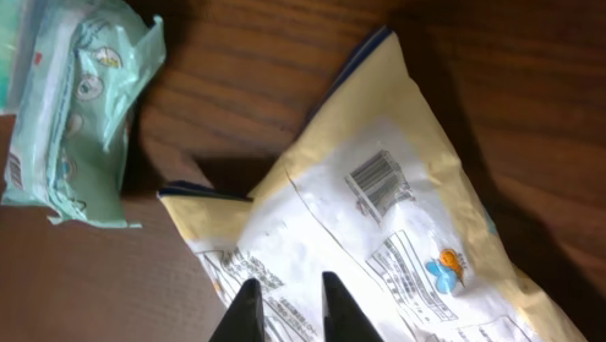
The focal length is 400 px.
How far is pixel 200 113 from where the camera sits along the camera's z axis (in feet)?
0.636

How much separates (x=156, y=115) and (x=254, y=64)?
0.187 feet

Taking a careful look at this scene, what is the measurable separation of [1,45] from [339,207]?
167mm

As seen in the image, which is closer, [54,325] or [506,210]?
[506,210]

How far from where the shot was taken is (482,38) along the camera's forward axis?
17.2cm

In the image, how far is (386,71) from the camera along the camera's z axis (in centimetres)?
15.6

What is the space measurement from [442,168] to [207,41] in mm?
121

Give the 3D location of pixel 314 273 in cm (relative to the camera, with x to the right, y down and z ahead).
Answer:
(0.4, 4.3, 16.7)

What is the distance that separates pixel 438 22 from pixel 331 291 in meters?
0.137

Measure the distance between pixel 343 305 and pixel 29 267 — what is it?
0.224m

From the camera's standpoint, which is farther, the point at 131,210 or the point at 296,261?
the point at 131,210

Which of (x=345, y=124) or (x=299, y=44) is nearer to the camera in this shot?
(x=345, y=124)

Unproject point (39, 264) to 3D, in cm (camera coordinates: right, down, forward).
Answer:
(-15.2, 5.4, 22.1)

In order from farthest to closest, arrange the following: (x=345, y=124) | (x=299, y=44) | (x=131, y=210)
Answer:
1. (x=131, y=210)
2. (x=299, y=44)
3. (x=345, y=124)

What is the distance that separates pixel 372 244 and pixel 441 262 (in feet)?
0.087

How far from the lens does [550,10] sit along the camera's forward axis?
16.8cm

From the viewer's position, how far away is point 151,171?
202 mm

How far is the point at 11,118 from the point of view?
20.8 centimetres

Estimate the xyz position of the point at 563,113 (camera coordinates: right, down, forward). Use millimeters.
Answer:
(110, -24, 173)

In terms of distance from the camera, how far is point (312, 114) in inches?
7.02

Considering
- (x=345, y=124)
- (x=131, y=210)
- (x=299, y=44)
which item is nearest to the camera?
(x=345, y=124)

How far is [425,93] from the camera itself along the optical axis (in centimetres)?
17.9

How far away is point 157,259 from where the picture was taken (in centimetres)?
21.0
